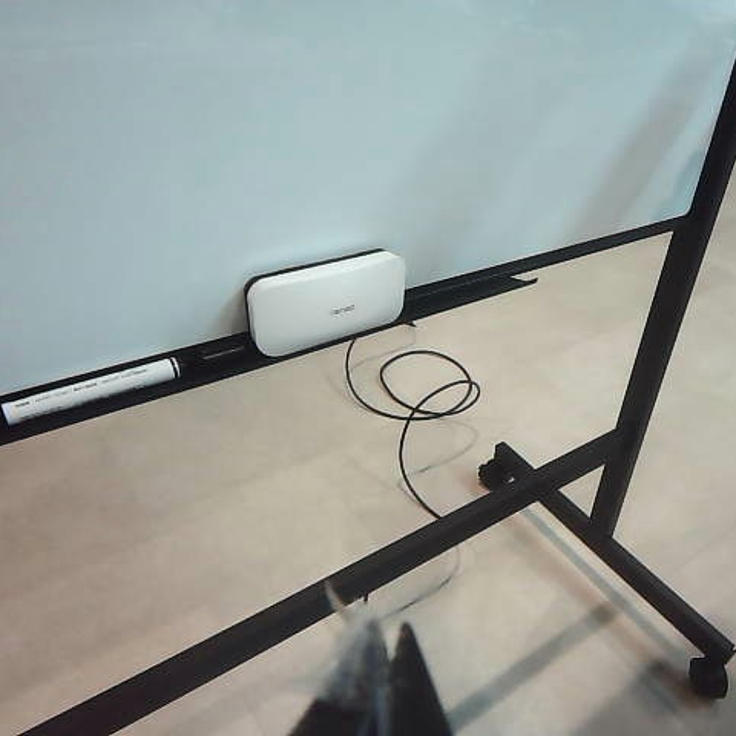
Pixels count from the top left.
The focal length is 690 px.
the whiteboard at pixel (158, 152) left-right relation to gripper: Left.
